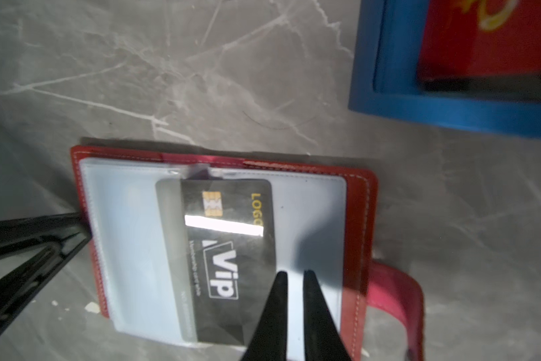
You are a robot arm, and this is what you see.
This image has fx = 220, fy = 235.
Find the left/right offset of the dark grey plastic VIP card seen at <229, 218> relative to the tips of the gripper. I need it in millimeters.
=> Left: 28 mm
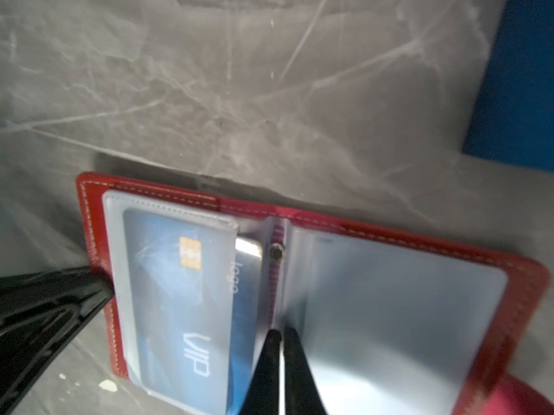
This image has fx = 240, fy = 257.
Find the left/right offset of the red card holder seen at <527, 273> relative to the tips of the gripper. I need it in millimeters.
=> Right: 76 mm
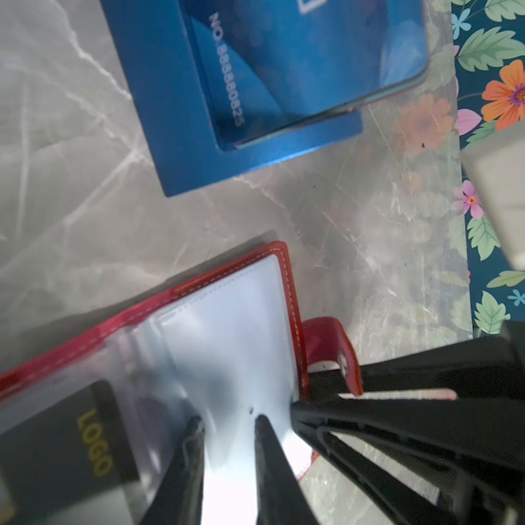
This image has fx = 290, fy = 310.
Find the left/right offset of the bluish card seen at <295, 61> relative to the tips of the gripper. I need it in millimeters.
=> Right: 15 mm
